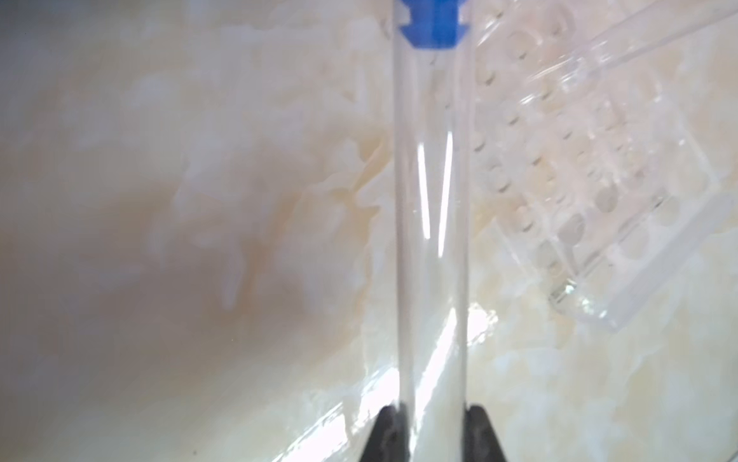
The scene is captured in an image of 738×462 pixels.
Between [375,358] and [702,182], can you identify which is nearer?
[375,358]

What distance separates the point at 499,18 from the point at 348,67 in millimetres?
68

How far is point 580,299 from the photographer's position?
180 millimetres

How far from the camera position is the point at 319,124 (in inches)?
6.30

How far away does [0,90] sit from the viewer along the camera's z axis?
5.73 inches

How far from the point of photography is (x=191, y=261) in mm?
156

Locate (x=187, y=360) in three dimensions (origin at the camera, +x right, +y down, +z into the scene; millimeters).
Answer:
(-59, 39, 158)

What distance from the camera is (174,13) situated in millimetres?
151

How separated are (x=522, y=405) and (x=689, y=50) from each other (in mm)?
178

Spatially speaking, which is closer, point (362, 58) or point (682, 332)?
point (362, 58)

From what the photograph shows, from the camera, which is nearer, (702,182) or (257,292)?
(257,292)

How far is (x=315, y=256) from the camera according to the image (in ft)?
0.533

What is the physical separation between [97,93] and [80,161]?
0.021 meters

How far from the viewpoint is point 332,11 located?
15.9cm

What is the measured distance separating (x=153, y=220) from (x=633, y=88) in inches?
8.04

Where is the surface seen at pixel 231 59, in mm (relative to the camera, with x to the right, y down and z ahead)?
(-48, -57, 154)

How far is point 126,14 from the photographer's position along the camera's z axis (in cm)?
14.9

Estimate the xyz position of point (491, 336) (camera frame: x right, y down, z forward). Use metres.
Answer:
(0.051, 0.040, 0.175)

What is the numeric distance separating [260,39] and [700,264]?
21.9cm

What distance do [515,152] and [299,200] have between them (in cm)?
9.0

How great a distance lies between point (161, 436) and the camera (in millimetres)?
158
